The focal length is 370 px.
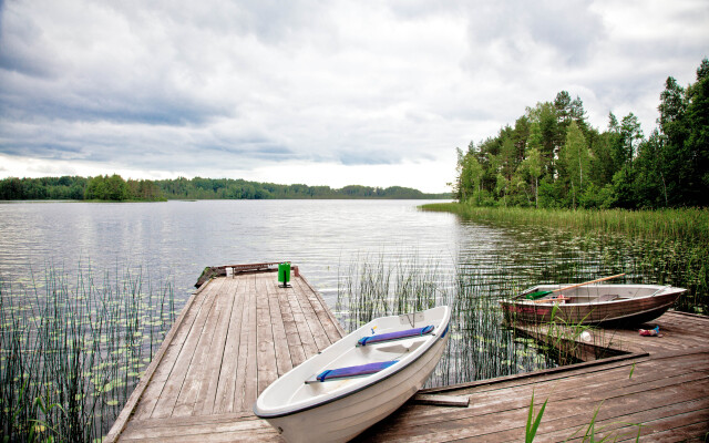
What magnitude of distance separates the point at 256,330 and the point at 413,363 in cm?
338

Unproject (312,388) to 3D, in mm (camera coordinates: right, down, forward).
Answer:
(-371, 1488, 3312)

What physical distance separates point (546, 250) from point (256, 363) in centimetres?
1615

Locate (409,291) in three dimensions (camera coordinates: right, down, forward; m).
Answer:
(1.49, 1.91, 10.06)

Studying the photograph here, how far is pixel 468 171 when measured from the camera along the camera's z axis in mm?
63812

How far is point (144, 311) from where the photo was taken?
882 centimetres

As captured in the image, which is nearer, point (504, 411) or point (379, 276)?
point (504, 411)

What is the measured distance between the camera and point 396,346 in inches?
167

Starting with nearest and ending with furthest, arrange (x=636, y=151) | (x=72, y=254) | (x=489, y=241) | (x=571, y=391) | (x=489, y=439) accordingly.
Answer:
1. (x=489, y=439)
2. (x=571, y=391)
3. (x=72, y=254)
4. (x=489, y=241)
5. (x=636, y=151)

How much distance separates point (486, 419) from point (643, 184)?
39261mm

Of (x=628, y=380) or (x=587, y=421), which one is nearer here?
(x=587, y=421)

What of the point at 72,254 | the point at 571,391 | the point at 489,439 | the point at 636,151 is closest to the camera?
the point at 489,439

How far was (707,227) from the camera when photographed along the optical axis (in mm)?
15633

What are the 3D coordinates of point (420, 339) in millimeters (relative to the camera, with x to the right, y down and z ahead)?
(752, 1346, 4234)

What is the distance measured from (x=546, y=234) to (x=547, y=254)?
8.38 meters

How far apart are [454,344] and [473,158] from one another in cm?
5611

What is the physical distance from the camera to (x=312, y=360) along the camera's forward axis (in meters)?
3.57

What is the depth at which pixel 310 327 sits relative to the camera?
20.4 ft

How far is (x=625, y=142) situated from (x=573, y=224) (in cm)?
1795

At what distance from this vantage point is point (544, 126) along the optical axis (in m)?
49.7

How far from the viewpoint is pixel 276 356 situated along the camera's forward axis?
4.98 metres

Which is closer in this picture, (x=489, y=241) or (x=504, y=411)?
(x=504, y=411)

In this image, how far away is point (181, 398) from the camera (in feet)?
12.6
